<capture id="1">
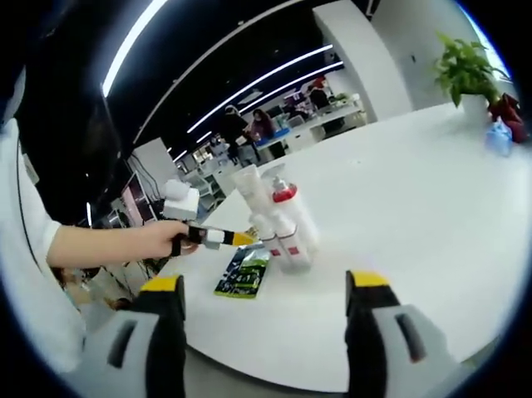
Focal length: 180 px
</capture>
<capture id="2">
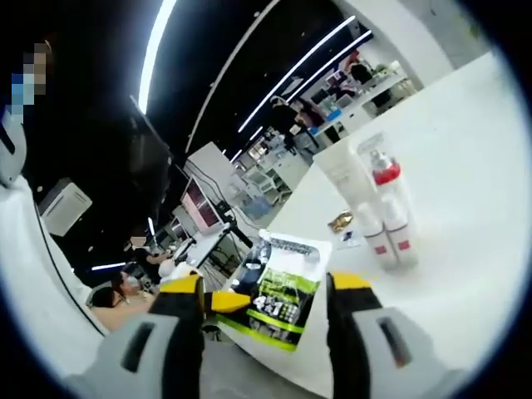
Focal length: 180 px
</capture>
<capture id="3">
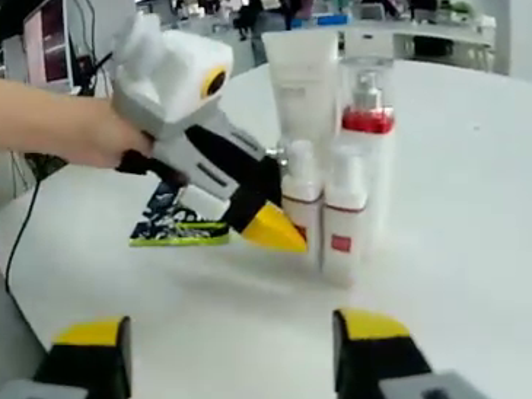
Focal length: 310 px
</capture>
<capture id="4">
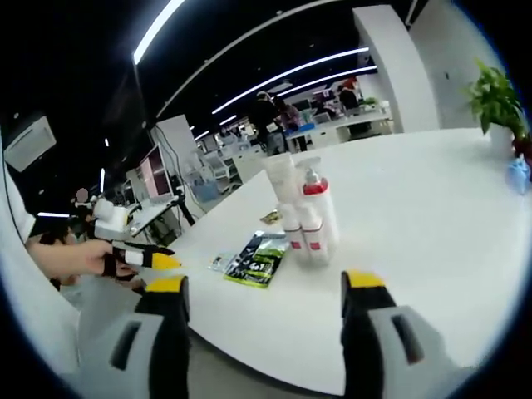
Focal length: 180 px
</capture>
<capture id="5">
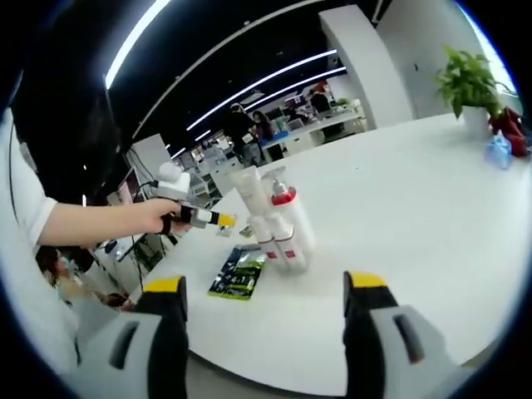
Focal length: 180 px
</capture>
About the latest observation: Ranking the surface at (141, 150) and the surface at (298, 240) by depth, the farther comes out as the surface at (141, 150).
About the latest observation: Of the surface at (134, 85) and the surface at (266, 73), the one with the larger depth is the surface at (266, 73).
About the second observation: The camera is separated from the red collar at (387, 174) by 0.17 m.
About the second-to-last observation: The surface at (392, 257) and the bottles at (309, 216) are 0.16 m apart.
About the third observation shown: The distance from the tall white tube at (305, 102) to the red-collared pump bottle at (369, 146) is 0.06 m.
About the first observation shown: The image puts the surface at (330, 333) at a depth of 0.15 m.
